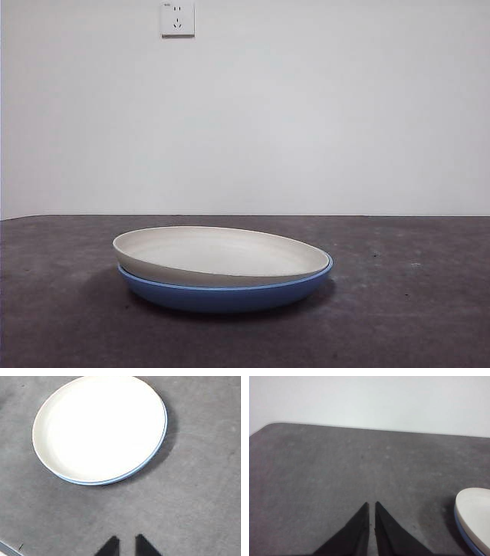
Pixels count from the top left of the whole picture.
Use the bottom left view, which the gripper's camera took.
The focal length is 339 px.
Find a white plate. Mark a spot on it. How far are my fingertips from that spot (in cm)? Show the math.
Where the fingertips would meet: at (128, 546), depth ≈ 12.3 cm
White plate: at (98, 424), depth ≈ 53.6 cm
Ahead = object depth - fingertip depth = 53.6 - 12.3 = 41.3 cm
Right of the fingertips ≈ -4.5 cm
Down from the fingertips ≈ -9.4 cm
Straight-line distance = √(ahead² + right² + down²) = √(41.3² + (-4.5)² + (-9.4)²) = 42.6 cm
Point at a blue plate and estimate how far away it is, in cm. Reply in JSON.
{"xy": [105, 482], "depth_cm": 46.3}
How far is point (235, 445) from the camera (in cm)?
46.7
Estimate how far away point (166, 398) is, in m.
0.545
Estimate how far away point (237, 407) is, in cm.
50.1
